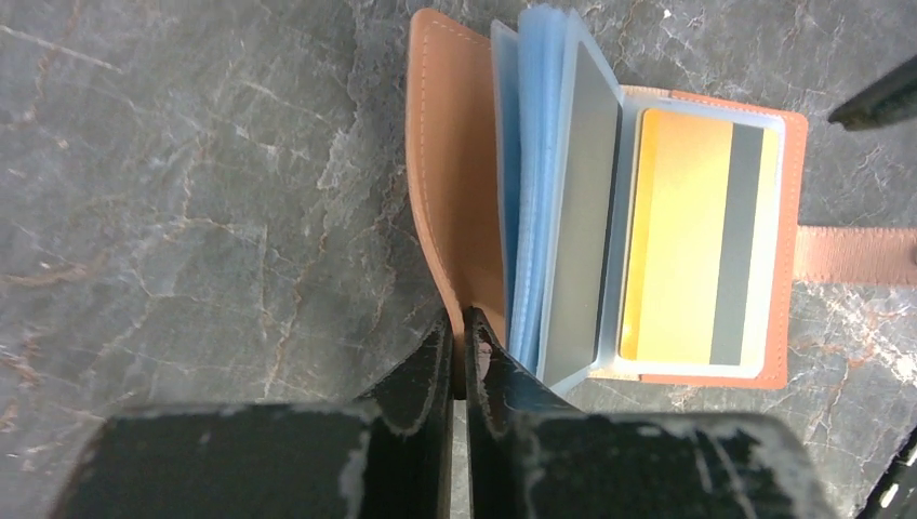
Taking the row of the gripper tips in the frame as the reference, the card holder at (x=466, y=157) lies above it.
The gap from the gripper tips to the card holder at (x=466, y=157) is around 2.0 inches.
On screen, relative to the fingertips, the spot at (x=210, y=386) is lower.
